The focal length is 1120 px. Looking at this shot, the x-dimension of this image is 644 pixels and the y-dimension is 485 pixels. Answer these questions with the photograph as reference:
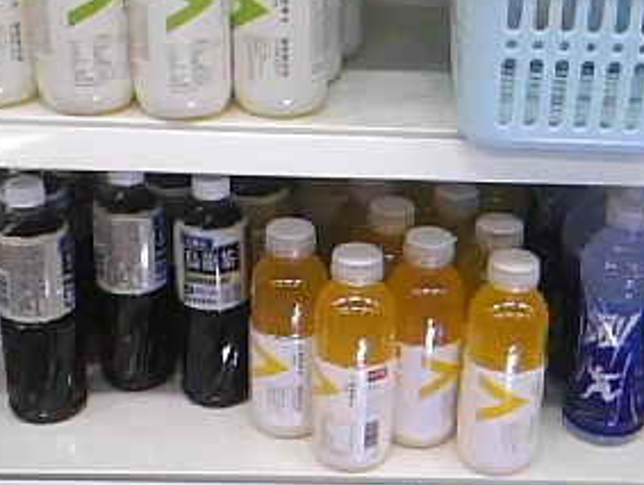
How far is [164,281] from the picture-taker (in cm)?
96.6

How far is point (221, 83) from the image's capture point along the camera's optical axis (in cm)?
76.3

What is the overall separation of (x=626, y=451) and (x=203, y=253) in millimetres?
388

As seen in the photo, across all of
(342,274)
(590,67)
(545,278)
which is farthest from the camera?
(545,278)

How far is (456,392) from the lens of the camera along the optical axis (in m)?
0.896

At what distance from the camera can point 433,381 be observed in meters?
0.888

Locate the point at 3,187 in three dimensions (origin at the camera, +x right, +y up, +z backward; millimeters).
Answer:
(-251, 42, -911)

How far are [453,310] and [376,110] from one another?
0.173 meters

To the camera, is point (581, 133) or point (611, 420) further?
point (611, 420)

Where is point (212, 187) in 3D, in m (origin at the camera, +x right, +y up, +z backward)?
(-0.087, 0.043, -0.907)

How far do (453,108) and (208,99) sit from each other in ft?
0.573

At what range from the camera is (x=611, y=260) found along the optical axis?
34.37 inches

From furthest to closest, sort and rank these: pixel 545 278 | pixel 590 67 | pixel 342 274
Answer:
pixel 545 278, pixel 342 274, pixel 590 67

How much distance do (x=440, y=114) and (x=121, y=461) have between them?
38.1 cm

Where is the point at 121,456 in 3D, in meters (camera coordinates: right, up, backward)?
(-0.162, -0.175, -0.918)

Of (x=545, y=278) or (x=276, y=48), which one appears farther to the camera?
(x=545, y=278)

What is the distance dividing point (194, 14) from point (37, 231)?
0.254m

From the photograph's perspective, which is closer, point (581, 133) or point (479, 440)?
point (581, 133)

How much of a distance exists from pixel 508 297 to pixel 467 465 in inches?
6.19

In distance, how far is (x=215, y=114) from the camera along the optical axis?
0.773 m

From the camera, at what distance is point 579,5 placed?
67.1 cm

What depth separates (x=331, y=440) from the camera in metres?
0.881

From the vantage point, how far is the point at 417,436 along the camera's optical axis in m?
0.915
